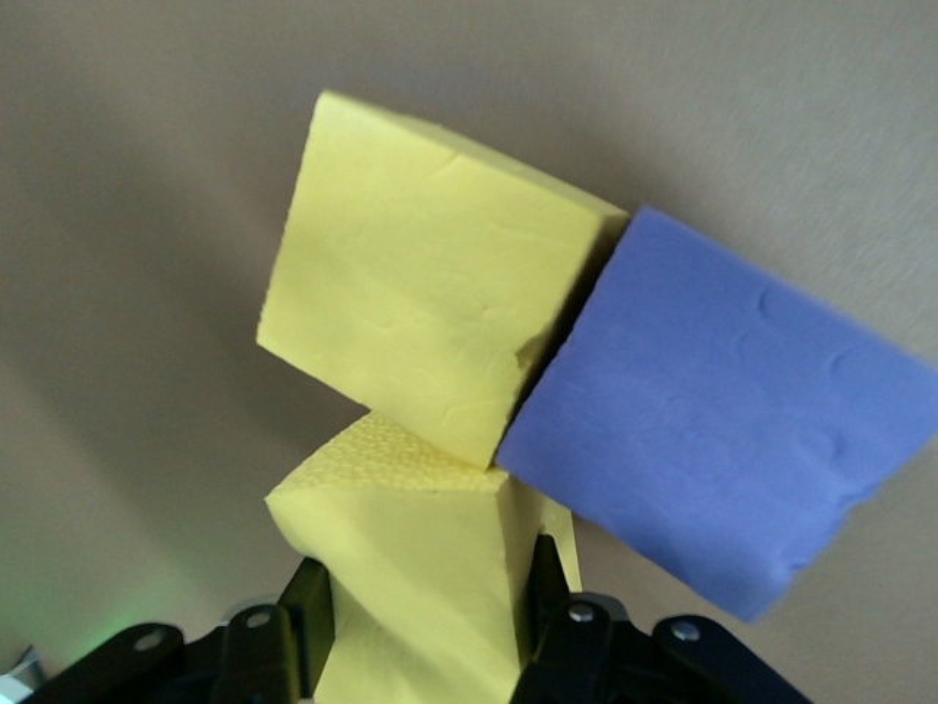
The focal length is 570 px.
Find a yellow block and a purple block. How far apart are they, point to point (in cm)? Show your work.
Yellow block: at (434, 255), depth ≈ 11.1 cm
Purple block: at (714, 417), depth ≈ 10.1 cm
Offset across the image ≈ 5.9 cm
Depth offset = 11.1 - 10.1 = 1.0 cm
Straight-line distance = √(offset across the image² + depth offset²) = √(5.9² + 1.0²) = 6.0 cm
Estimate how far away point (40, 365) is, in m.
0.25
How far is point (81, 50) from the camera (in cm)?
20.2
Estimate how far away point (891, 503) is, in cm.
14.6
